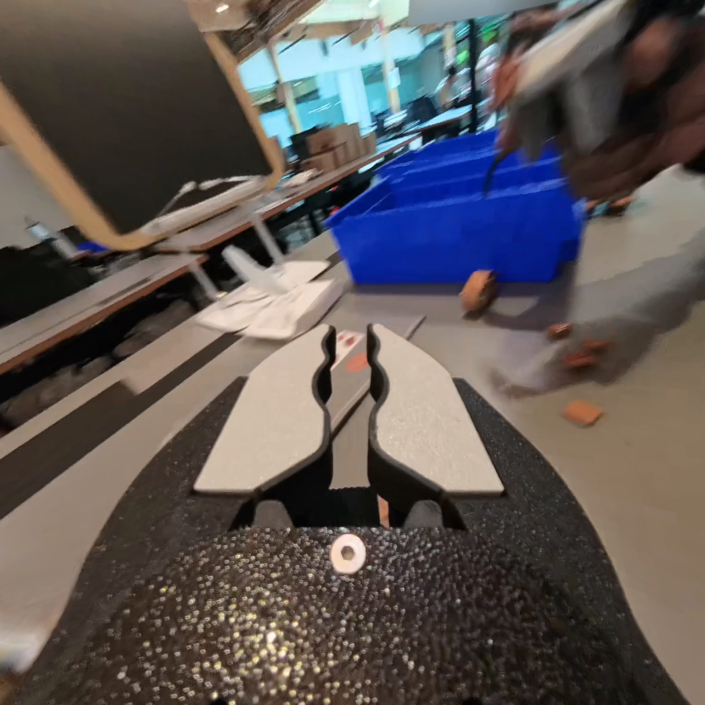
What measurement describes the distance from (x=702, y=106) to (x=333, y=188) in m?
2.687

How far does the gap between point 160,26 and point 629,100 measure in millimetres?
618

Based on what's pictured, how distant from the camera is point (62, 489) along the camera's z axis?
293 millimetres

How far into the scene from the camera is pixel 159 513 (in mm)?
58

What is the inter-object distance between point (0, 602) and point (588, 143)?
1.636 ft

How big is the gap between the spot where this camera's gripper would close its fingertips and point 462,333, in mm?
199

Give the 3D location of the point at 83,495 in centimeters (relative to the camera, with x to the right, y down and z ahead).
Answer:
(-25.3, 13.4, 27.8)

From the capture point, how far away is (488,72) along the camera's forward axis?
7.823ft

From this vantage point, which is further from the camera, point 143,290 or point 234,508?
point 143,290

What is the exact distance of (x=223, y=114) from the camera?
48.8cm

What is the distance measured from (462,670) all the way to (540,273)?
36.8cm

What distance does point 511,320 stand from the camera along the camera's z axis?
299 millimetres

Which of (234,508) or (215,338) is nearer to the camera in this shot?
(234,508)

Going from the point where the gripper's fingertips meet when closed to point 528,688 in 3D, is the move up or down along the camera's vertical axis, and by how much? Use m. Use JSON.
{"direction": "down", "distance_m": 0.053}

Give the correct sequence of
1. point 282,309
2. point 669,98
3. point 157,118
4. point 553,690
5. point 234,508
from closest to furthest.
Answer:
1. point 553,690
2. point 234,508
3. point 669,98
4. point 282,309
5. point 157,118

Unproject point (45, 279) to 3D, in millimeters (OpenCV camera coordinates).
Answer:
(-2007, -474, 1933)

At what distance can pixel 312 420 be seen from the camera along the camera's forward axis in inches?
3.09

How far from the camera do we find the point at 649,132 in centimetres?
18.6

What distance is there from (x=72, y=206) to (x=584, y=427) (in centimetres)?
61.4

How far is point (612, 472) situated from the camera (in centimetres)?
17.3

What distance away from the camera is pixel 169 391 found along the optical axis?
0.377 metres

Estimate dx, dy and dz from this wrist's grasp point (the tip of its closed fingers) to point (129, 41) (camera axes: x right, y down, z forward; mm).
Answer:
(-315, -430, 276)

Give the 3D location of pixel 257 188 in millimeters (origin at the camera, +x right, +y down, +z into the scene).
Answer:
(-169, -292, 525)

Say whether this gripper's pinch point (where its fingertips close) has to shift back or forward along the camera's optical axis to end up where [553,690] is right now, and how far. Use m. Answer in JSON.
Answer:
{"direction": "back", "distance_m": 0.106}

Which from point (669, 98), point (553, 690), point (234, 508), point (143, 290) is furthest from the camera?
point (143, 290)

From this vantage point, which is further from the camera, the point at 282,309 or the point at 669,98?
the point at 282,309

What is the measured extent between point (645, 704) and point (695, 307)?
0.335 metres
